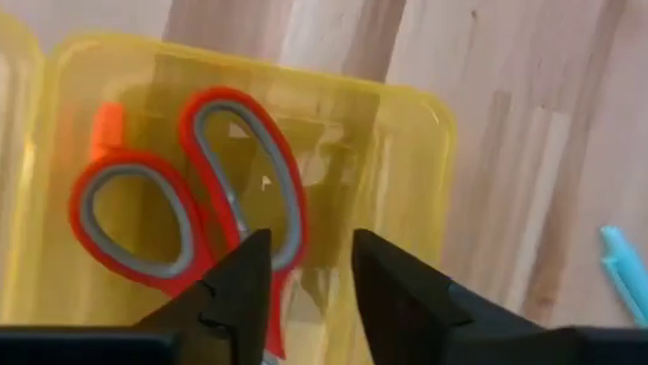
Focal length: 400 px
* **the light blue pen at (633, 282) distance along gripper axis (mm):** 60
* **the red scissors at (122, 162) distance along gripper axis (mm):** 31
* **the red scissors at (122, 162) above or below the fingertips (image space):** above
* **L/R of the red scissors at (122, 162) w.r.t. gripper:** left
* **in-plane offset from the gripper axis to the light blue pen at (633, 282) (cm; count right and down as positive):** (+15.3, +5.3)
